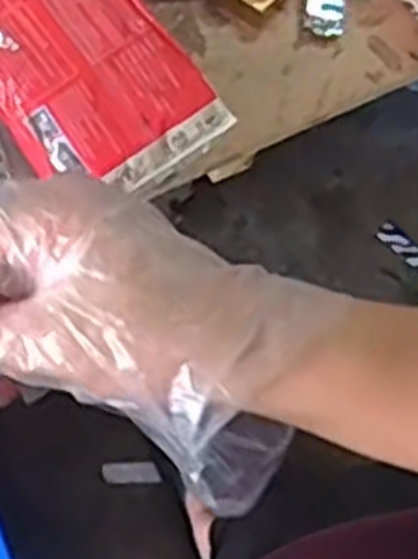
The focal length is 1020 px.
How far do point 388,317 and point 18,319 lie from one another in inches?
4.93

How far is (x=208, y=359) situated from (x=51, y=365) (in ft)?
0.161

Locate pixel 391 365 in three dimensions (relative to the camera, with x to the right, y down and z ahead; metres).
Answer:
(0.059, 0.028, 0.341)

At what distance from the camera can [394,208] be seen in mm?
1611

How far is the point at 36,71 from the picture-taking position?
0.684 metres

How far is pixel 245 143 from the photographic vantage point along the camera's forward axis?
0.819 m

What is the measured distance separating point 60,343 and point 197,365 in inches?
1.71

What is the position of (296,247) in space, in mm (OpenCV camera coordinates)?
(133, -50, 1563)

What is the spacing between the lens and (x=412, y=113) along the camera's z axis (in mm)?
1685

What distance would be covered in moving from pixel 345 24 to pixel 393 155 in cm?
83.9

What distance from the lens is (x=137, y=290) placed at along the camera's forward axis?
0.319 metres

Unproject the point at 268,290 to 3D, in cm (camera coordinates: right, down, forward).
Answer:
(1.9, 0.3, 33.8)

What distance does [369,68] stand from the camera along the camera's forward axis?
848mm

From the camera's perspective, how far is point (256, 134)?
82.0cm

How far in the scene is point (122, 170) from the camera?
0.710 m

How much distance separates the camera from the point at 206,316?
325mm

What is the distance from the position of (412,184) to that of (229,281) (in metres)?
1.359

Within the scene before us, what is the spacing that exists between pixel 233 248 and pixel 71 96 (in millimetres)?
870
